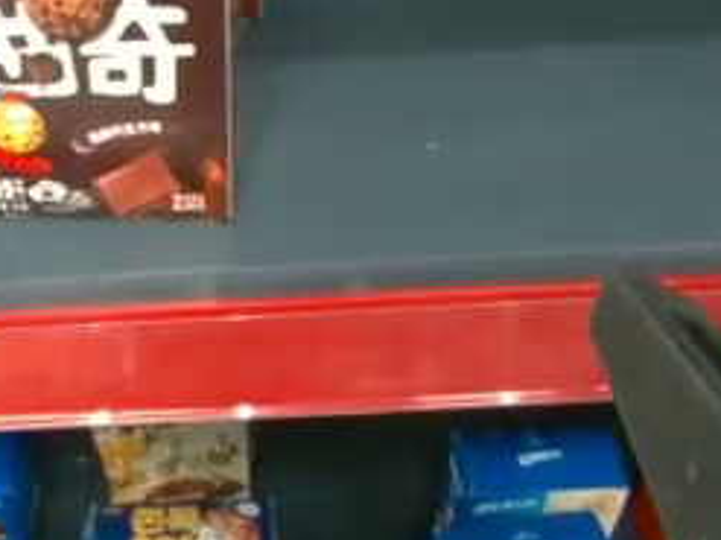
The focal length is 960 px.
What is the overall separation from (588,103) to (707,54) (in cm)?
6.2

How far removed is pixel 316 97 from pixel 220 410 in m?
0.128

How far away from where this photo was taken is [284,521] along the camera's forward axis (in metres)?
0.653

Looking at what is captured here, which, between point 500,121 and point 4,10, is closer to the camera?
point 4,10

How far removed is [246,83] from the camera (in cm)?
37.0

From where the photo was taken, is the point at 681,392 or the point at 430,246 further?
the point at 430,246

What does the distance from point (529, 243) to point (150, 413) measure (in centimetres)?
13.1

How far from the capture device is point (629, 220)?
1.093 ft

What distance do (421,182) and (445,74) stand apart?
0.219ft

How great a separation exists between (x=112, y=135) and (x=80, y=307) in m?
0.053

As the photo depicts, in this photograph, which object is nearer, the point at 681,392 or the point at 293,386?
the point at 681,392

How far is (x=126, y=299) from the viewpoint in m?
0.288

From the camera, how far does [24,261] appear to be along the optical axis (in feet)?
0.940

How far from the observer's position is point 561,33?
0.414 metres

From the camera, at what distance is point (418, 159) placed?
34.5cm

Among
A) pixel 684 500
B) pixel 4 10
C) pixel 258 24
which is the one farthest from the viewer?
pixel 258 24

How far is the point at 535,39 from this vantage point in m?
0.409

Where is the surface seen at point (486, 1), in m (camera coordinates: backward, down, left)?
(-0.428, -0.111, -0.049)

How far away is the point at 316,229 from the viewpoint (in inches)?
12.33

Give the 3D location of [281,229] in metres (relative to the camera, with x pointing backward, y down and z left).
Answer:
(-0.311, -0.013, 0.026)

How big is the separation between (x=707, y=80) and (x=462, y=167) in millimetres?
111

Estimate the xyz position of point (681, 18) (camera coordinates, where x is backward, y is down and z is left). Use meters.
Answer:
(-0.428, -0.099, -0.124)

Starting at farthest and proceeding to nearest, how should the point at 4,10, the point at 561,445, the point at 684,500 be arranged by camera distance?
1. the point at 561,445
2. the point at 4,10
3. the point at 684,500
